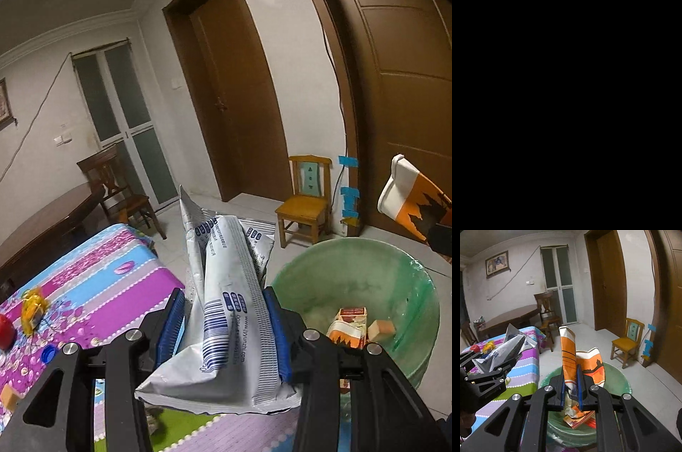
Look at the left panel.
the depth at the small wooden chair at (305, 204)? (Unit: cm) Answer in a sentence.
The small wooden chair at (305, 204) sits 121.2 centimetres from the camera.

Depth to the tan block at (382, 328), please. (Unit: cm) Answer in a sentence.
The range from the camera to the tan block at (382, 328) is 25.0 centimetres.

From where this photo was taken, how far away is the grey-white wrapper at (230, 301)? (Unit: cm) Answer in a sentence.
The depth of the grey-white wrapper at (230, 301) is 8.7 centimetres.

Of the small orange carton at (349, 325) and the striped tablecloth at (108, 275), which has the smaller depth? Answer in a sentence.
When the small orange carton at (349, 325) and the striped tablecloth at (108, 275) are compared by distance to the camera, the closer is the small orange carton.

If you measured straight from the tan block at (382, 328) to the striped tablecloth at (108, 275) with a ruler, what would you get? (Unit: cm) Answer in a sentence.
Measured point to point, the tan block at (382, 328) and the striped tablecloth at (108, 275) are 48.9 centimetres apart.

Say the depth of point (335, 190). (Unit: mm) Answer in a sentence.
Point (335, 190) appears at a camera distance of 1161 millimetres.

